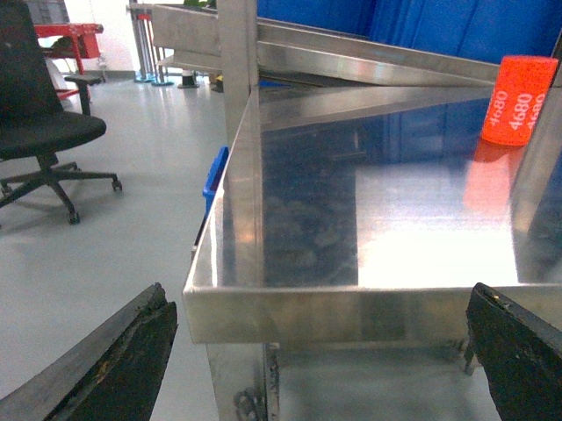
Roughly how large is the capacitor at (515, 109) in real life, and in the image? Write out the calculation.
Real size ≈ 9.3 cm
Edges: (505, 145), (531, 56)
Size in pixels = √((531 − 505)² + (145 − 56)²) = 93 px
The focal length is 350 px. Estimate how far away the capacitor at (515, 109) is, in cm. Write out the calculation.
Depth = focal length × real size ÷ size in pixels = 350 × 9.3 ÷ 93 = 35.0 cm
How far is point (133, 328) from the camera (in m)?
0.078
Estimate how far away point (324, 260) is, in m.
0.216
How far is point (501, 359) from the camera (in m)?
0.085
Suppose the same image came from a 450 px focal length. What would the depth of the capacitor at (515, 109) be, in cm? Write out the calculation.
Depth = focal length × real size ÷ size in pixels = 450 × 9.3 ÷ 93 = 45.0 cm
